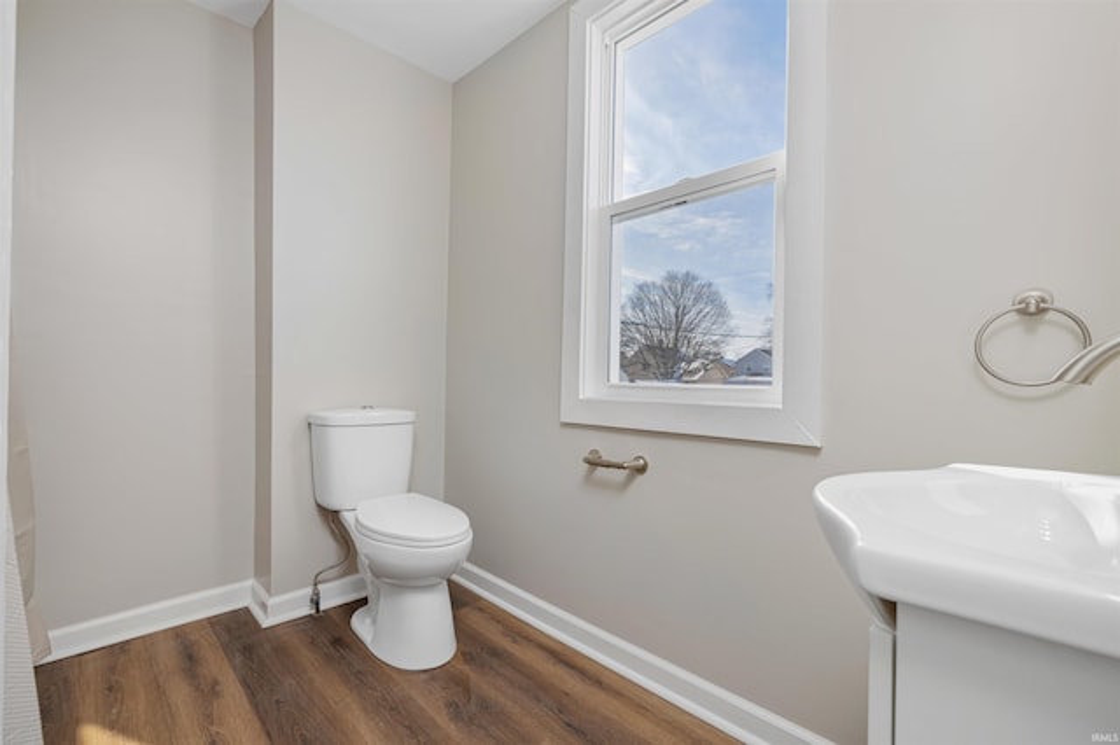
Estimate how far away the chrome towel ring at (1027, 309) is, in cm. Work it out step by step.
Edge pixels: (1052, 296), (985, 374)
Physical span ≈ 19.0 cm
Span in the image = √((1052 - 985)² + (374 - 296)²) = 103 px
Focal length ≈ 530 px
Distance from the camera = focal length × physical span / span in the image = 530 × 19.0 / 103 = 97.8 cm
